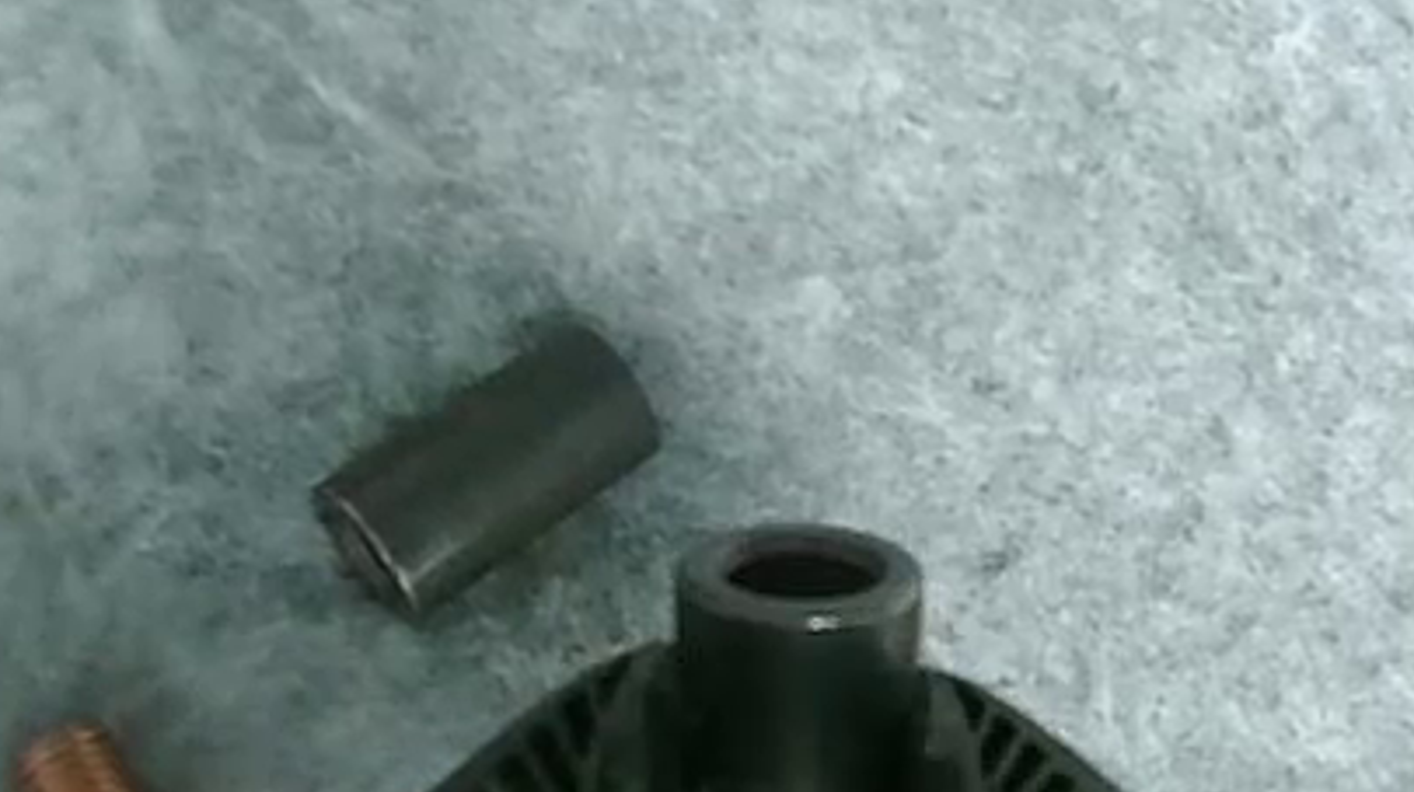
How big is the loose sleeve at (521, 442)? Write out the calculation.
Actual size ≈ 3.6 cm
Edge pixels: (347, 563), (631, 367)
Apparent size = √((631 − 347)² + (563 − 367)²) = 345 px
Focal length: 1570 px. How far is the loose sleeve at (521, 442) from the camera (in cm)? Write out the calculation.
Distance = focal length × actual size / apparent size = 1570 × 3.6 / 345 = 16.4 cm
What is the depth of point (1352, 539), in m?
0.217
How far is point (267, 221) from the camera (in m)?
0.177
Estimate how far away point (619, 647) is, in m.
0.175
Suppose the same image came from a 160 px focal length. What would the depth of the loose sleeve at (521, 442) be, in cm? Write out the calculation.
Distance = focal length × actual size / apparent size = 160 × 3.6 / 345 = 1.7 cm
